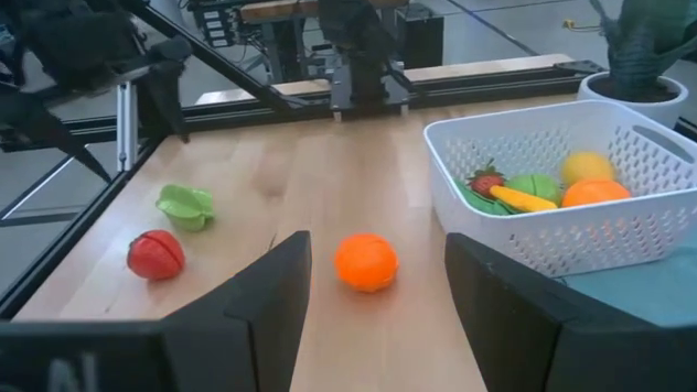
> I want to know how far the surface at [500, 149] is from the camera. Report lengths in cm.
37.1
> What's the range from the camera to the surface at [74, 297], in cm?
33.5
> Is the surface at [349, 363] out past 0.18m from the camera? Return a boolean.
True
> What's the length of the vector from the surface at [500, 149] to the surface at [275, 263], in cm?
34.4
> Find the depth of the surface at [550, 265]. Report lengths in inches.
11.0
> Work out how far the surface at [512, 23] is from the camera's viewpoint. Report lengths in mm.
3773
